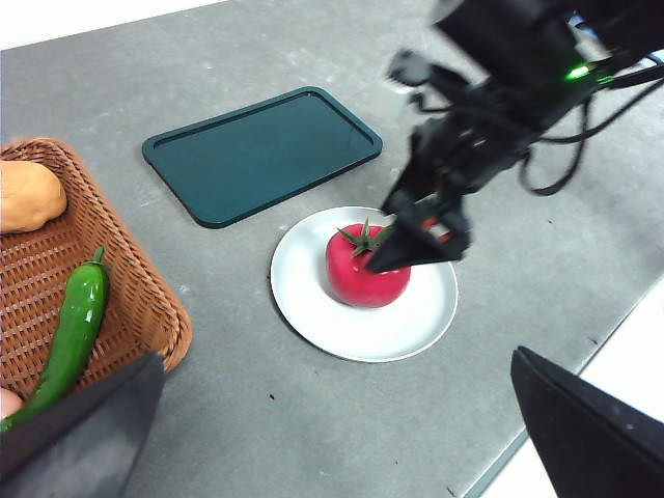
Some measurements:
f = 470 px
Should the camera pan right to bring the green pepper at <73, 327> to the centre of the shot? No
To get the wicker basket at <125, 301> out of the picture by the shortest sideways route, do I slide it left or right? Left
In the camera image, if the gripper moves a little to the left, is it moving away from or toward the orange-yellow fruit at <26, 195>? Toward
